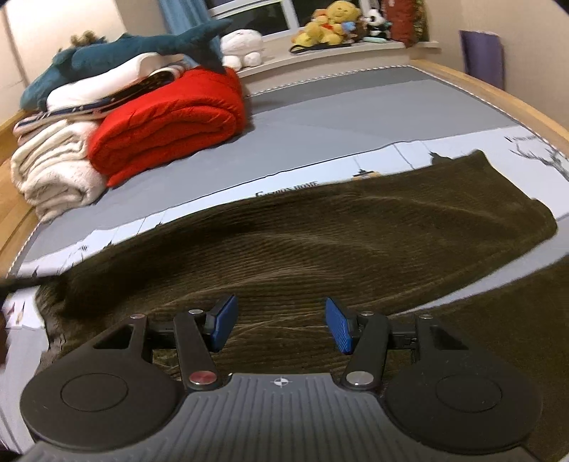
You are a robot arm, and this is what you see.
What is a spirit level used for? It is used to check whether a surface is perfectly horizontal or vertical.
Based on this photo, what's the distance between pixel <455, 345> and pixel <171, 414> (centimetres)? A straight line from pixel <455, 345> to pixel <171, 414> would be 8.2 cm long.
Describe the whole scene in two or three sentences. A black gripper reaches over a bed where a large dark brown cloth is spread out on a grey surface with a white patterned edge. Folded bedding, including a puffy red piece and a fluffy cream one, is piled on the left. Soft toys sit on a ledge by the window at the back.
What is the distance between pixel <116, 211> and the red quilt located at <166, 120>, measured point to point (centimetres)? Taking depth into account, pixel <116, 211> and the red quilt located at <166, 120> are 31.3 cm apart.
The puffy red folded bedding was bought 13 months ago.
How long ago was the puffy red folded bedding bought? 13 months ago
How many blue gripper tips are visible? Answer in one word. Two
Taking depth into account, what's the distance between the flat grey sheet located at <355, 117> and pixel <458, 275> (centimetres)? Straight-line distance, the flat grey sheet located at <355, 117> to pixel <458, 275>: 56.2 cm.
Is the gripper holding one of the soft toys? No, it isn't.
